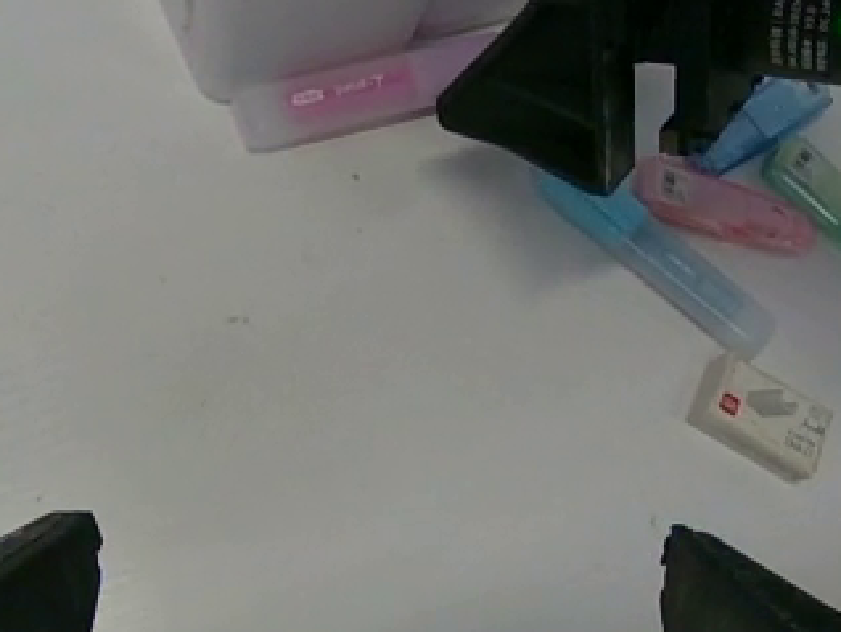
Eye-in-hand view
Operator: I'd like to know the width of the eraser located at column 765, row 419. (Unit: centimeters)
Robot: 3.3 cm
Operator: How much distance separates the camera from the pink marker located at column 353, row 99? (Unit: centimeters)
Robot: 40.3 cm
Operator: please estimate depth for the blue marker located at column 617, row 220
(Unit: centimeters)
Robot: 41.8 cm
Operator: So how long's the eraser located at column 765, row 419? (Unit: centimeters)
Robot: 5.6 cm
